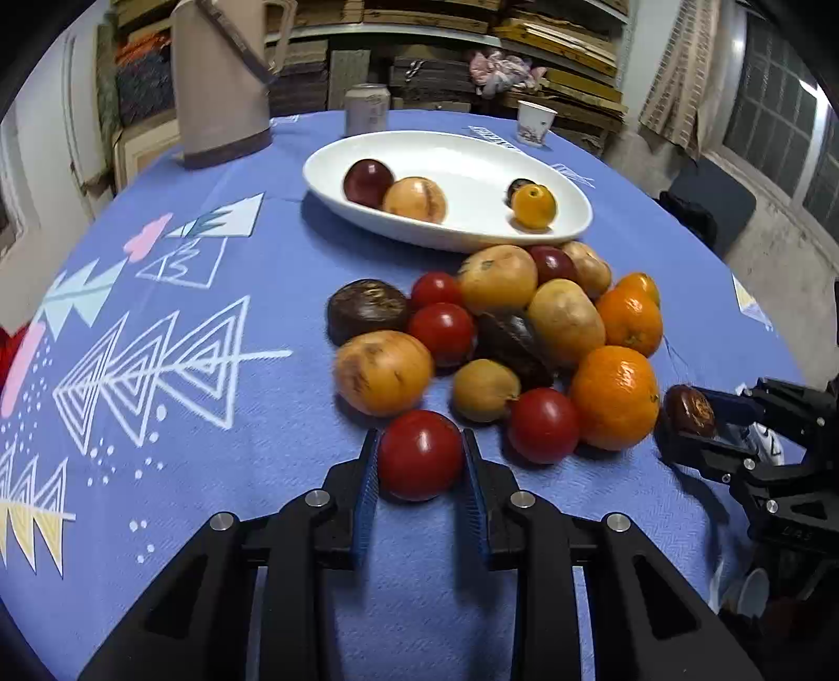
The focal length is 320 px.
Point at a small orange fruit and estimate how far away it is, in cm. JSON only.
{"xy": [613, 393], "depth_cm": 11.1}
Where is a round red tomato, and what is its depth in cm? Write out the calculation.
Location: (420, 448)
Opposite edges: (420, 409), (420, 501)
Span in pixels = 501 − 409 = 92 px
True span ≈ 3.2 cm
Distance from the camera = focal length × true span ÷ span in pixels = 320 × 3.2 ÷ 92 = 11.1 cm
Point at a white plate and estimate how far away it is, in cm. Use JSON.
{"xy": [473, 171], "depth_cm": 31.9}
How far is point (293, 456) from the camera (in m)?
0.12
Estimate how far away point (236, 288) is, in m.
0.18
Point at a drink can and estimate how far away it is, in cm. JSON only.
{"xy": [365, 102], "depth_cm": 34.5}
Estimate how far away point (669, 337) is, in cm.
19.3
